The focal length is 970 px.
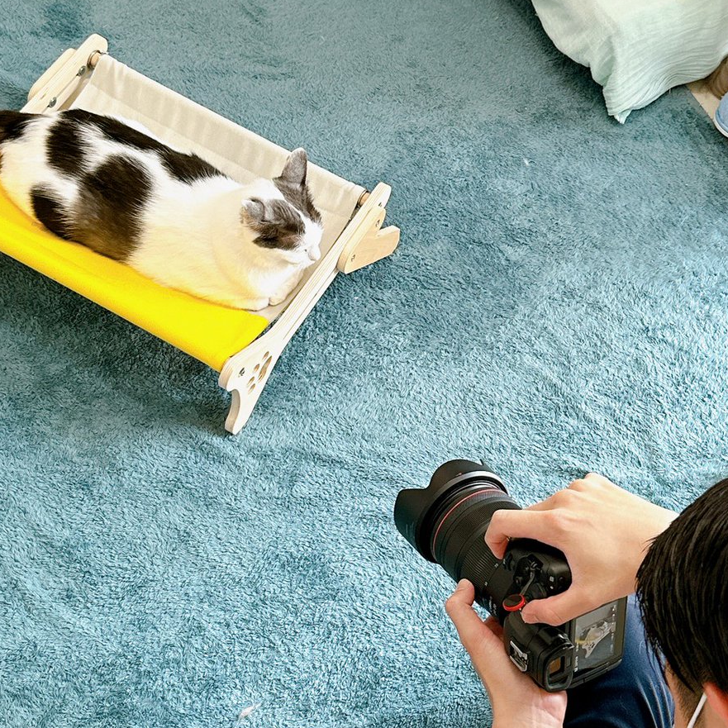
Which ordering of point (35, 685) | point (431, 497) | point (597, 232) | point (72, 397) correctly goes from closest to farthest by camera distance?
1. point (431, 497)
2. point (35, 685)
3. point (72, 397)
4. point (597, 232)

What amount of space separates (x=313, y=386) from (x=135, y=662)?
525 mm

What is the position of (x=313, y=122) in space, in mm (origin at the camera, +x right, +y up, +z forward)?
(-101, 488, 1971)

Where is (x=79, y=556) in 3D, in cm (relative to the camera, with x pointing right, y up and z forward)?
(-41, -28, 140)

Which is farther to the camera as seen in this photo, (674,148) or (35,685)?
(674,148)

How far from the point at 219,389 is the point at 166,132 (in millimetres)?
499

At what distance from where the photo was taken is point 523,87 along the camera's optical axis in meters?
2.08

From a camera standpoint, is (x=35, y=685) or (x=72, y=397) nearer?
(x=35, y=685)

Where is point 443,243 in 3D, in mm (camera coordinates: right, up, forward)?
(150, 227, 1817)

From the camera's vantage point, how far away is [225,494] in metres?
1.48

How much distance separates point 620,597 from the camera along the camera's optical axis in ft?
2.85

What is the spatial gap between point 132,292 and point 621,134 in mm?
1106

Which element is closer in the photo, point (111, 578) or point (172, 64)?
point (111, 578)

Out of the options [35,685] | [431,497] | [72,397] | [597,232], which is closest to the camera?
[431,497]

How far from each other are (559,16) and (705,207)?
524mm

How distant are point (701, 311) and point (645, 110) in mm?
536

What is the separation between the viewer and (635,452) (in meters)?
1.56

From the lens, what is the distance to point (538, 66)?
6.93ft

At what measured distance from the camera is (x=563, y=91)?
2071mm

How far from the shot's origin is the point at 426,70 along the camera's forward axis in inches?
82.2

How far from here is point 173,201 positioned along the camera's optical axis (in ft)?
4.86

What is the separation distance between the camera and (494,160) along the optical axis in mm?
1950

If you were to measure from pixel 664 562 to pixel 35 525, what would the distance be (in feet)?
3.42
